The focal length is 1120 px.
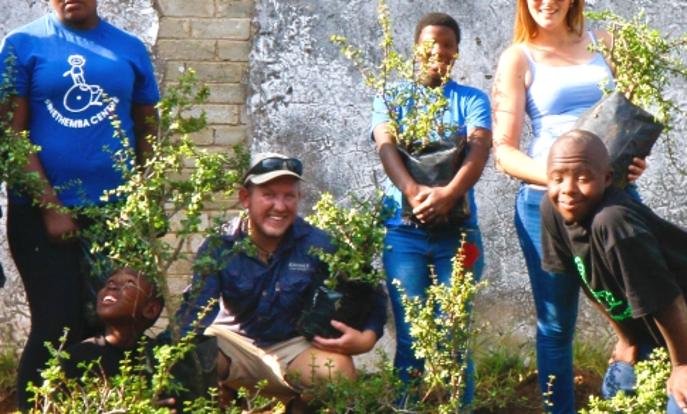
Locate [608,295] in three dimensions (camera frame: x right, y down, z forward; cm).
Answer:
(87, 29, 372)

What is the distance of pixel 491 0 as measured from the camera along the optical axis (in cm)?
579

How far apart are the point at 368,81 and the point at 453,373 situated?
4.02ft

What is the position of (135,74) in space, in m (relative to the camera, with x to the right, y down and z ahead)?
(-0.79, -0.50, 4.28)

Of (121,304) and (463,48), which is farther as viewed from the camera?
(463,48)

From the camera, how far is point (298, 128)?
18.8 ft

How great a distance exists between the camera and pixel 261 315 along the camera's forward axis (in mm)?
4484

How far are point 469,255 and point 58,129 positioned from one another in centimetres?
165

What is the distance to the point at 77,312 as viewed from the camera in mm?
4162

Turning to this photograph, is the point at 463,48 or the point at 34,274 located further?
the point at 463,48

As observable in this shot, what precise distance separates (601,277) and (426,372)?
2.41ft

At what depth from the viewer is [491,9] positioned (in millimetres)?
5794

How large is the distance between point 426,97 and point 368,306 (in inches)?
33.5

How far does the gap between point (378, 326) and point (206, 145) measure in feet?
5.66

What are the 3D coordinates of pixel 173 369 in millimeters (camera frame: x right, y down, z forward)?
(-585, 560, 3827)

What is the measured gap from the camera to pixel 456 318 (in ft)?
13.0

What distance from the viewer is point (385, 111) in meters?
4.50

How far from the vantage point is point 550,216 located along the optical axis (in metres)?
3.81

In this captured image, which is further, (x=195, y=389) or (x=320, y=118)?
(x=320, y=118)

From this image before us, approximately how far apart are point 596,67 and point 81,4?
1.95 metres

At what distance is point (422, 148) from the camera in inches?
174
